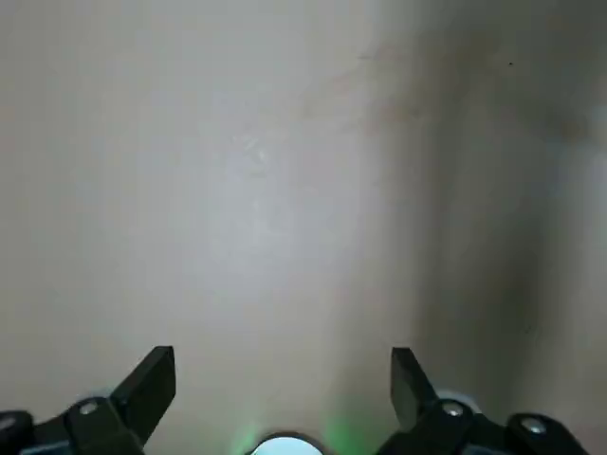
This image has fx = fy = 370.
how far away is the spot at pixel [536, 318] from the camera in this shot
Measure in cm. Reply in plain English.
The depth is 57 centimeters.
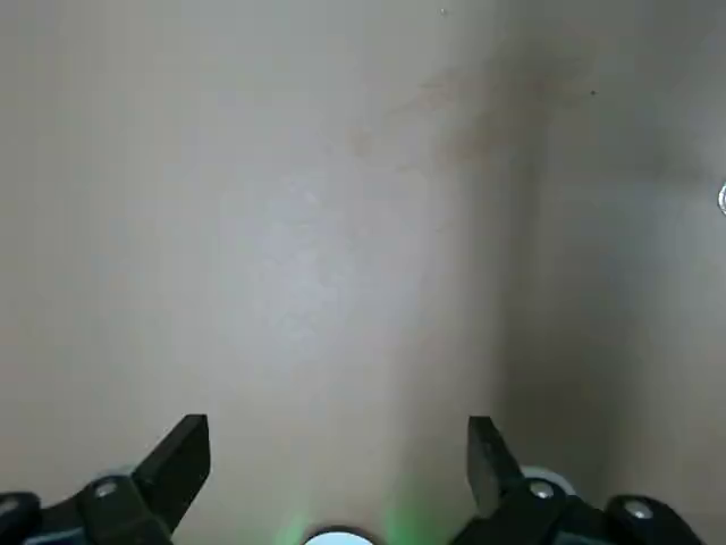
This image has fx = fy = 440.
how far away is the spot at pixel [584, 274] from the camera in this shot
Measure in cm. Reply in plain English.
The depth is 55 centimeters.
